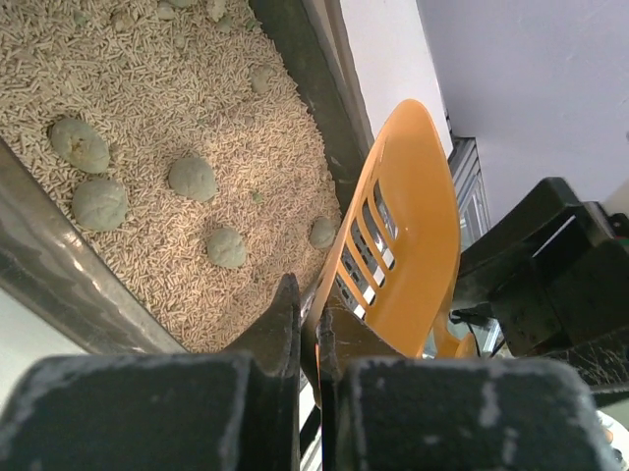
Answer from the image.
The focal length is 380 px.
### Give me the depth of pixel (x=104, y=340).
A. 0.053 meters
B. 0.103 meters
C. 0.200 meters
C

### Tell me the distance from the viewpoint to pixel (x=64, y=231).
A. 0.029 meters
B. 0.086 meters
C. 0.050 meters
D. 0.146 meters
D

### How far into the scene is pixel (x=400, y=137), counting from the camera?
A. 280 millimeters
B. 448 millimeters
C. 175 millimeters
C

